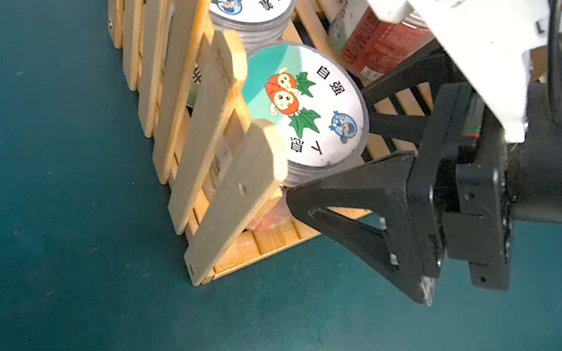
Question: How far apart are pixel (267,335) and pixel (365,123) in real space, point to point? Reply in plain English.
Answer: That's roughly 143mm.

Question: How far does the camera sit from pixel (426,339)? Reply in plain English.
Answer: I'd say 303mm.

Question: Pixel (222,240) to pixel (426,339), how far? Reply in plain English.
Answer: They're about 197mm apart.

Question: I want the depth gap: how far behind pixel (222,240) is pixel (386,41)? Reply in plain English.
Answer: Looks like 136mm.

Question: what is distance of pixel (194,165) to the camera
Reply in plain English.
Answer: Maybe 195mm.

Question: Say whether pixel (362,347) sits closer to the lens than pixel (365,123) does. (yes/no)
Answer: No.

Question: Camera distance of pixel (267,335)? Reply in plain English.
Answer: It's about 265mm away.

